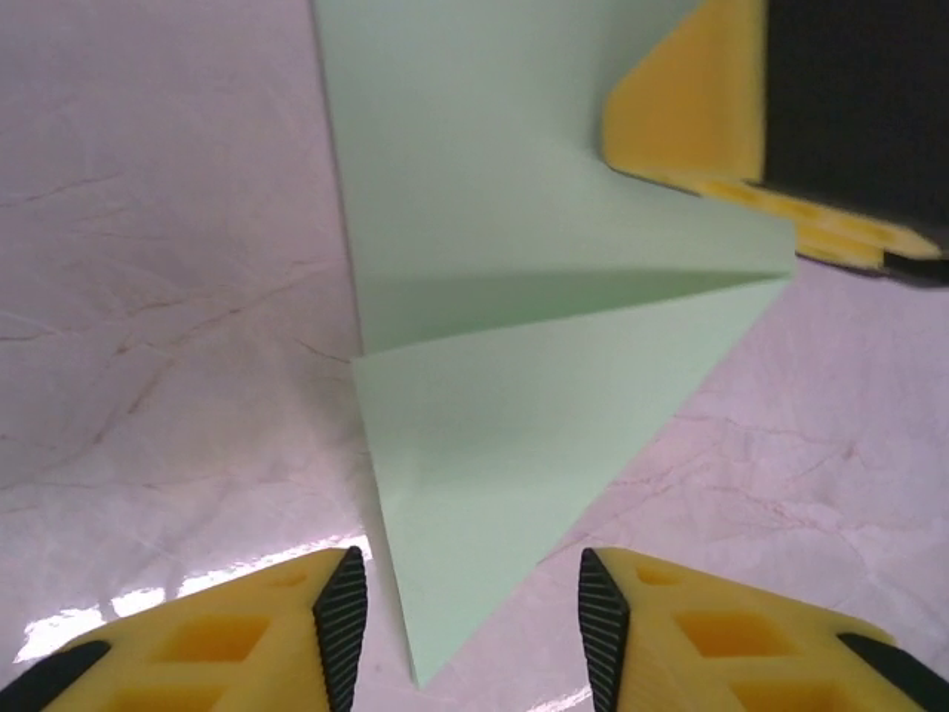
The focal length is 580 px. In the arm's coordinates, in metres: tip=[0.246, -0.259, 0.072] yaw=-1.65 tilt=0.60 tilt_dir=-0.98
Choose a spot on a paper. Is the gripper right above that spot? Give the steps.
Paper: at (552, 297)
Where the gripper would land: (360, 483)
Offset right in the image ≈ 0.052 m
Offset up in the image ≈ 0.045 m
Image right, in the arm's axes = (cos(yaw), sin(yaw)) = (cos(-1.65), sin(-1.65)) = (-0.079, -0.997)
Image up, in the arm's axes = (-sin(yaw), cos(yaw)) = (0.997, -0.079)
Move = offset right × image right + offset up × image up = 0.052 × (-0.079, -0.997) + 0.045 × (0.997, -0.079) = (0.041, -0.055) m
Goal = tip + move = (0.246, -0.259) + (0.041, -0.055) = (0.287, -0.314) m
Length of the move = √(0.041² + (-0.055)²) = 0.069 m
Lined up (within 0.02 m)? 0.069 ≥ 0.02, so no
